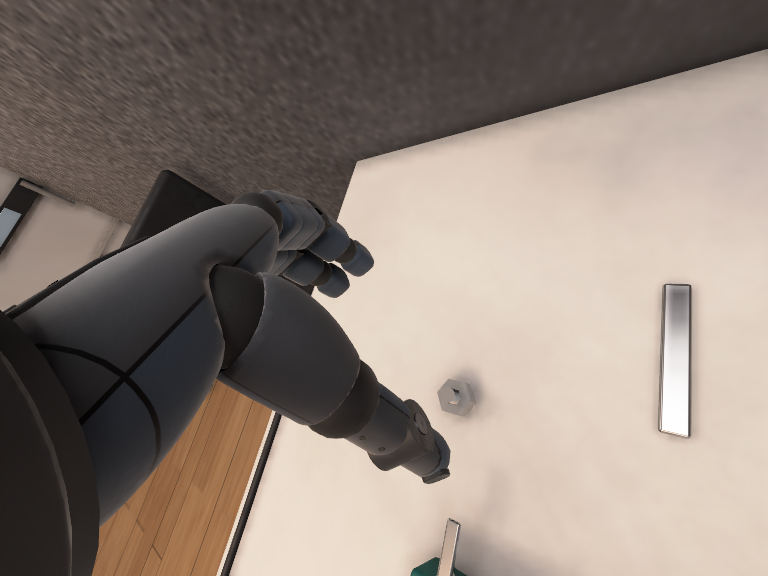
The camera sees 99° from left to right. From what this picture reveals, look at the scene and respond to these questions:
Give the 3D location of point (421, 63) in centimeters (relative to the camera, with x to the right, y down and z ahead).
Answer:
(5.0, -29.8, 43.2)

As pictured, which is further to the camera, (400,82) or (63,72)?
(63,72)

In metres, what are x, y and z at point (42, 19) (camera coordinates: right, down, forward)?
(-0.557, -0.438, 0.531)

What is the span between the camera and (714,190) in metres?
0.305

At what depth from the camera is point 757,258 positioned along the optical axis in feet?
0.888

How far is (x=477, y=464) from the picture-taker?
0.332 meters

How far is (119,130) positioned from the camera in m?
0.799

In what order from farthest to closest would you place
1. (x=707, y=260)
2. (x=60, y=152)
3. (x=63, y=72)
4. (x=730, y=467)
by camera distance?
(x=60, y=152)
(x=63, y=72)
(x=707, y=260)
(x=730, y=467)

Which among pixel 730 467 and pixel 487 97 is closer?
pixel 730 467

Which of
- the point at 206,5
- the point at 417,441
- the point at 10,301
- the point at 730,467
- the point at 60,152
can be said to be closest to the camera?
the point at 417,441

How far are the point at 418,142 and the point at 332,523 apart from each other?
583 millimetres

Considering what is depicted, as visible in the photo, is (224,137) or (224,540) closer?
(224,137)

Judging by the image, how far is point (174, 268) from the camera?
0.199ft

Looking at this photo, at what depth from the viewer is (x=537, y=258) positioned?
0.377 m

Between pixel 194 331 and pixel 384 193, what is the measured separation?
55.2 centimetres

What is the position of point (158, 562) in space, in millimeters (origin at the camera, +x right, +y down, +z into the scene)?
(-1162, 1414, 1679)

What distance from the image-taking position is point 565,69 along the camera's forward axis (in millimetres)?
392

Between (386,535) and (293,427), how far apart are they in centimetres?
20.5

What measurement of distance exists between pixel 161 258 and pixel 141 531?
2.646 meters

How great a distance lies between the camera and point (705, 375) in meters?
0.262

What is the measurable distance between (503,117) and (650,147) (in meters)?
0.195

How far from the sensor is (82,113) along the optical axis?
770mm

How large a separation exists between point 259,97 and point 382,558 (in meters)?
0.695
